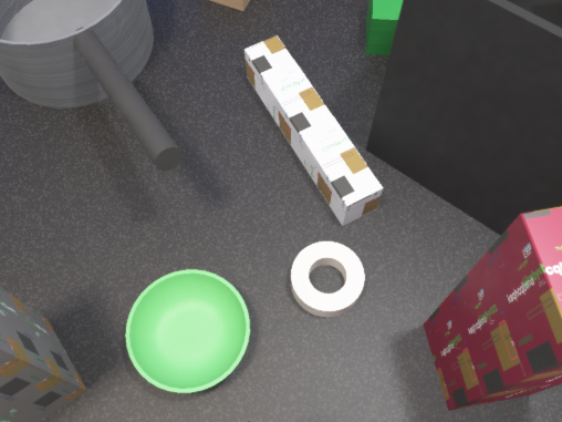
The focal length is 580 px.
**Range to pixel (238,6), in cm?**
62.4

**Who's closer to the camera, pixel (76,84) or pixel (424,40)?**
pixel (424,40)

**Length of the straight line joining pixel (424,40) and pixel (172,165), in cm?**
19.8

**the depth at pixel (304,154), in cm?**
52.6

